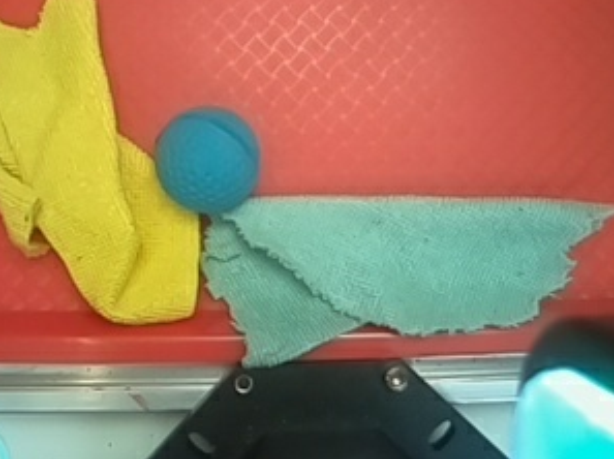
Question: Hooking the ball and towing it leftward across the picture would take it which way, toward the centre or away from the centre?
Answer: away from the centre

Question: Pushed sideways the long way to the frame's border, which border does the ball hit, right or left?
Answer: right

